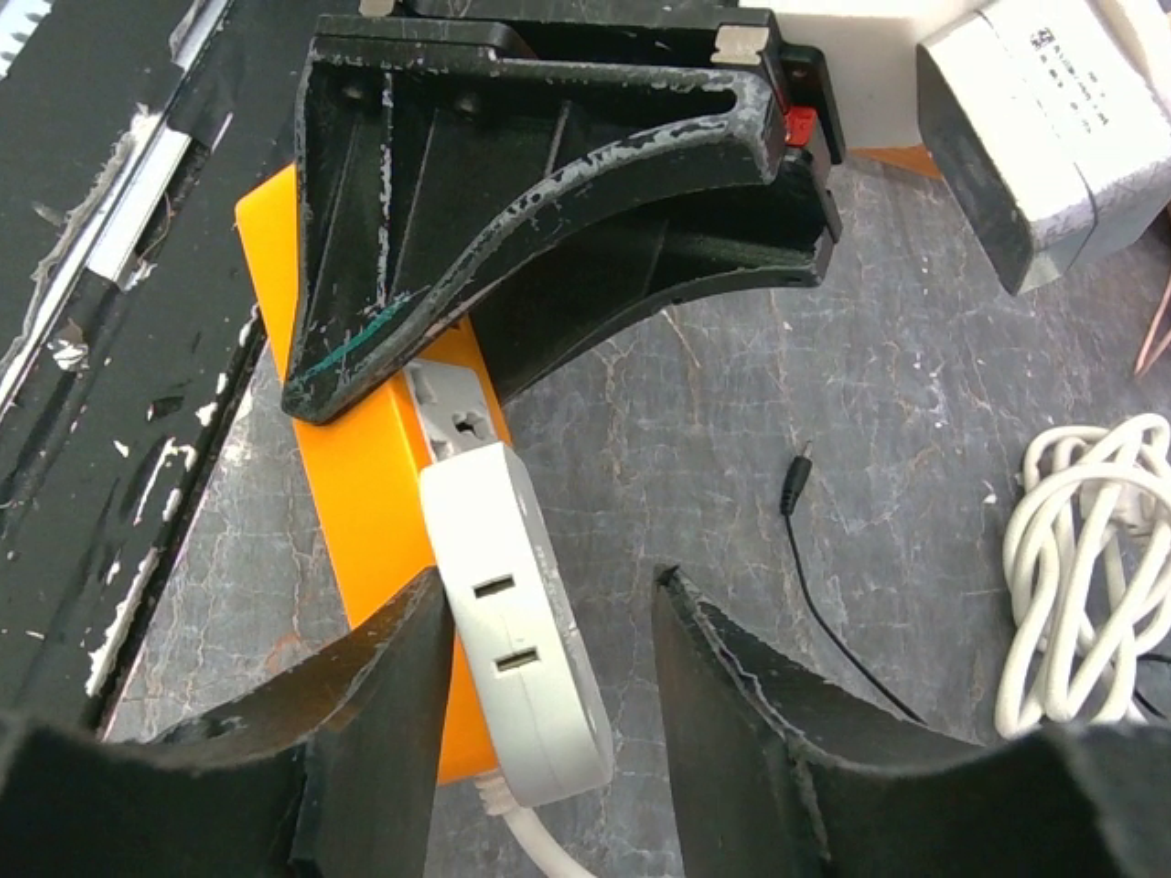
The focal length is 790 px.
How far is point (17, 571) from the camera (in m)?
0.23
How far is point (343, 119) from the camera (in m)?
0.17
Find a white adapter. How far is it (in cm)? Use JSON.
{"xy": [540, 699], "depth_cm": 14.6}
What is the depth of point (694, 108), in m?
0.13
